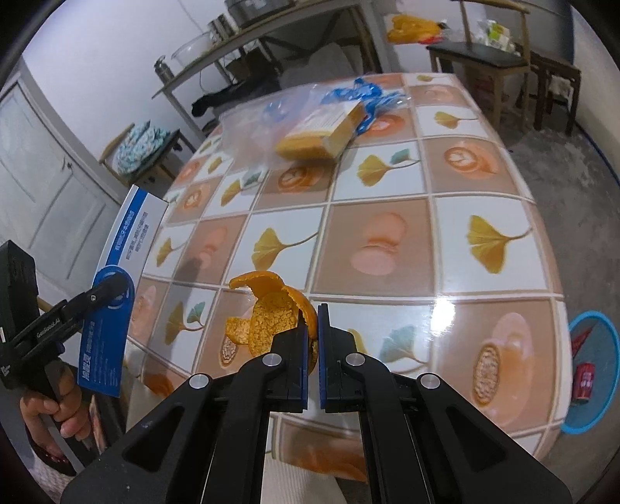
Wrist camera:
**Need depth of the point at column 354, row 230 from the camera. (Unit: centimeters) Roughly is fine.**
21 cm.

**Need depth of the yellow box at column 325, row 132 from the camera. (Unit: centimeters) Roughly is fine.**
23 cm.

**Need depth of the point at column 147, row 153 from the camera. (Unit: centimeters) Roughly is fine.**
113 cm.

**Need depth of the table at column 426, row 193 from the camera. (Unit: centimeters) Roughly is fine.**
20 cm.

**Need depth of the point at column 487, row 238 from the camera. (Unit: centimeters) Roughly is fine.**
15 cm.

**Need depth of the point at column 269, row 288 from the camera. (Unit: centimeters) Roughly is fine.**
12 cm.

